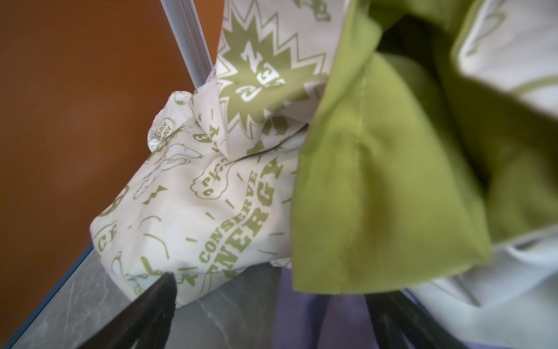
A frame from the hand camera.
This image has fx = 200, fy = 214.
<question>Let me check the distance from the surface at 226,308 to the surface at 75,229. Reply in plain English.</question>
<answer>The distance is about 25 centimeters.</answer>
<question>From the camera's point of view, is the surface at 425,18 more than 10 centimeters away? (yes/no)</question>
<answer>No.</answer>
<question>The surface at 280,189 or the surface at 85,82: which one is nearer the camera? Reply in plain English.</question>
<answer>The surface at 280,189 is closer to the camera.</answer>
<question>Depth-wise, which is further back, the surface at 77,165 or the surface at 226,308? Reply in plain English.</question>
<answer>The surface at 77,165 is further away.</answer>
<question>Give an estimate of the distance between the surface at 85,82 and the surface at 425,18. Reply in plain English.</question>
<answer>Roughly 37 centimeters in a straight line.</answer>
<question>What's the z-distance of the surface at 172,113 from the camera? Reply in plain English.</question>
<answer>27 centimeters from the camera.</answer>
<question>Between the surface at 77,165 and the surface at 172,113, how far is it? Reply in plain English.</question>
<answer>14 centimeters</answer>
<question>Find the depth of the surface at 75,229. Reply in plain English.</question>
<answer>Approximately 26 centimeters.</answer>
